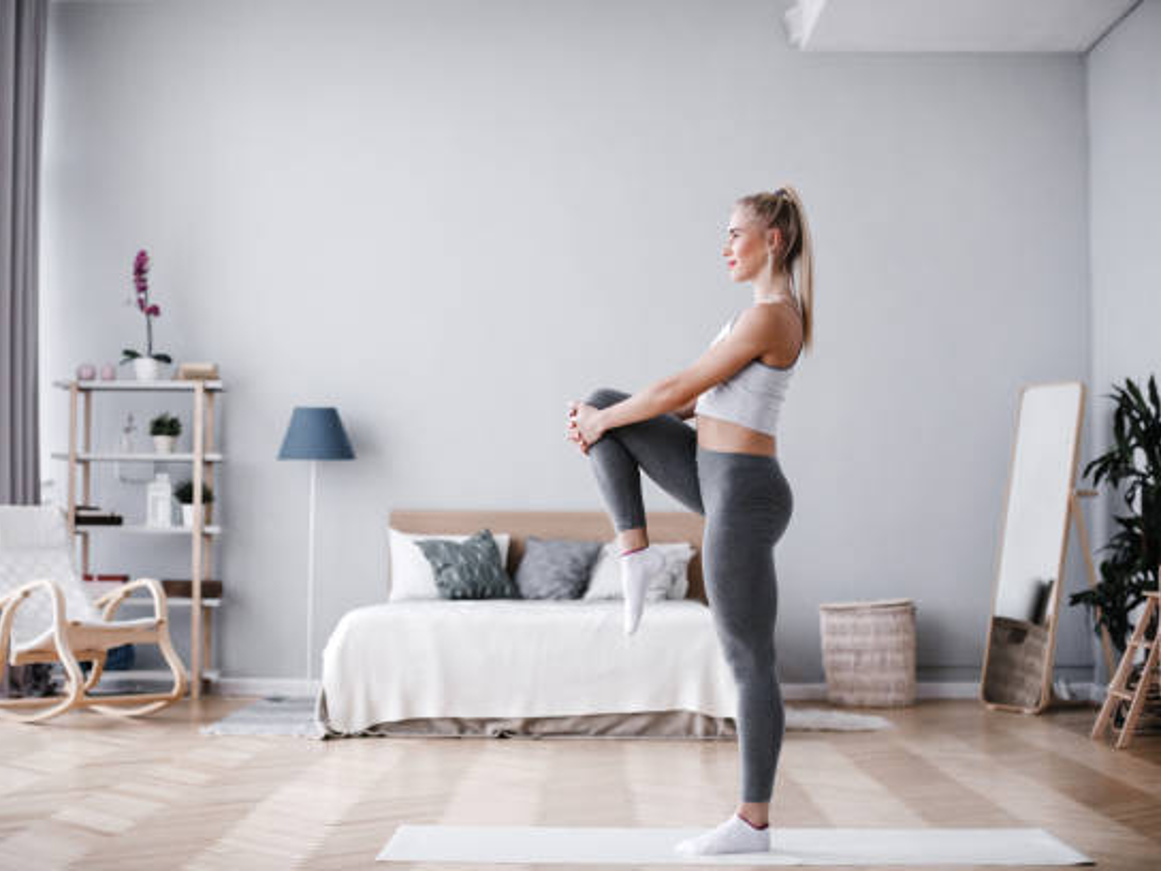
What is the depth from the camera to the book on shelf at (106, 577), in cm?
563.5
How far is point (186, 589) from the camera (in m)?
5.629
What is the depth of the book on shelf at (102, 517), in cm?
554.7
